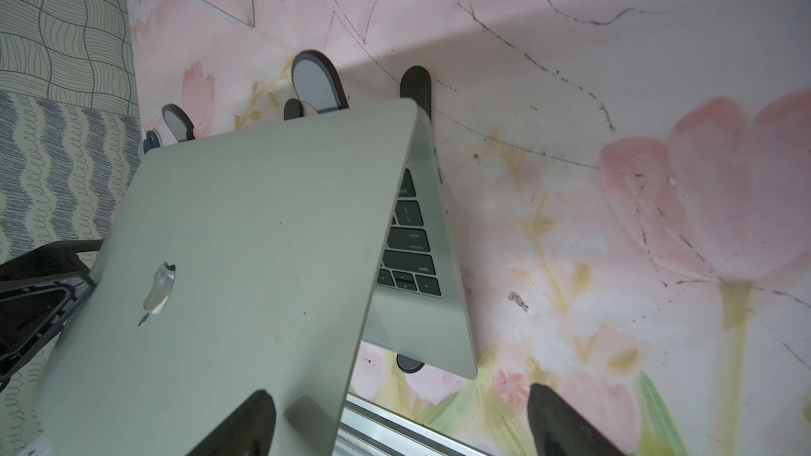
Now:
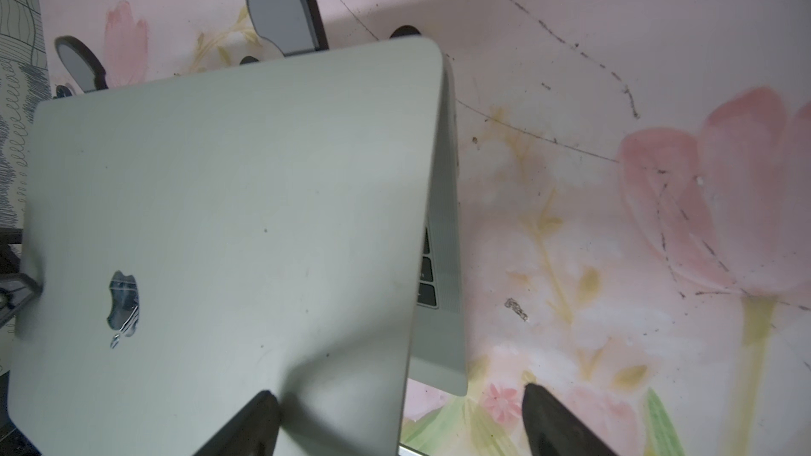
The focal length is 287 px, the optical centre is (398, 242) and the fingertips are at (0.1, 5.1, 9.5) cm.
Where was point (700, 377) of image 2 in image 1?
[687, 359]
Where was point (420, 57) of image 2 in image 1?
[401, 116]
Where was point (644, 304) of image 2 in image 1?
[631, 293]
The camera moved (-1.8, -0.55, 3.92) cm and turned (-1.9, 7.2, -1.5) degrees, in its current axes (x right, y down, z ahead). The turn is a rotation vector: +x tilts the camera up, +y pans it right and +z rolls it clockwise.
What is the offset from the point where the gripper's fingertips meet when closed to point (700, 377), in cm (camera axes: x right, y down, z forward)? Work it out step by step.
In image 1: (687, 359)
Lens distortion: small
With the camera's turn undone = (687, 359) rotated by (1.9, -7.2, 1.5) degrees = (617, 343)
Disparity in x = 617 - 700 = -83 px
Pixels from centre = 617 - 398 = 219 px
Depth = (focal length * move right - pixels from centre * move ahead) / disparity = (287 * (-1.8) - 219 * 3.92) / (-83) = (-516.6 - 858.48) / (-83) = -1375.08 / (-83) = 16.6 cm
Right of the camera ≈ 17.6 cm
Down from the camera ≈ 7.4 cm
Offset = (right, down, depth) - fingertips = (17.6, 7.4, 16.6) - (0.1, 5.1, 9.5) = (17.5, 2.3, 7.1) cm
If I closed now, would that point be between the fingertips? no
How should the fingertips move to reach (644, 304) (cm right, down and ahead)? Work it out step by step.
In image 1: (631, 293)
Lens distortion: small
With the camera's turn undone = (631, 293) rotated by (1.9, -7.2, 1.5) degrees = (574, 284)
Disparity in x = 574 - 644 = -70 px
Pixels from centre = 574 - 398 = 176 px
Depth = (focal length * move right - pixels from centre * move ahead) / disparity = (287 * (-1.8) - 176 * 3.92) / (-70) = (-516.6 - 689.92) / (-70) = -1206.52 / (-70) = 17.2 cm
Right of the camera ≈ 14.8 cm
Down from the camera ≈ 3.5 cm
Offset = (right, down, depth) - fingertips = (14.8, 3.5, 17.2) - (0.1, 5.1, 9.5) = (14.7, -1.6, 7.7) cm
If I closed now, would that point be between the fingertips? no
